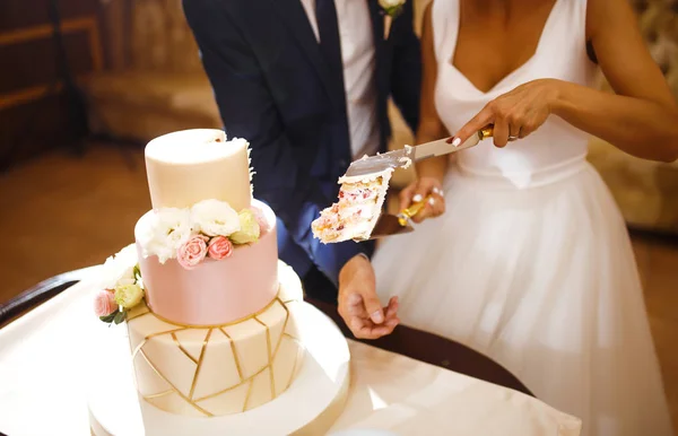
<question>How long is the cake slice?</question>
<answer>about 15 cm</answer>
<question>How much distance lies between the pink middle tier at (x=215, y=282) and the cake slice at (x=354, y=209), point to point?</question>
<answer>about 24 cm</answer>
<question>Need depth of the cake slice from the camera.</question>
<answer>about 144 cm</answer>
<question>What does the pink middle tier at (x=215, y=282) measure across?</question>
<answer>about 19 cm</answer>
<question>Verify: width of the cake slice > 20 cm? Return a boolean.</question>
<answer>false</answer>
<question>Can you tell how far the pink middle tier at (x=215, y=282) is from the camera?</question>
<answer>about 133 cm</answer>
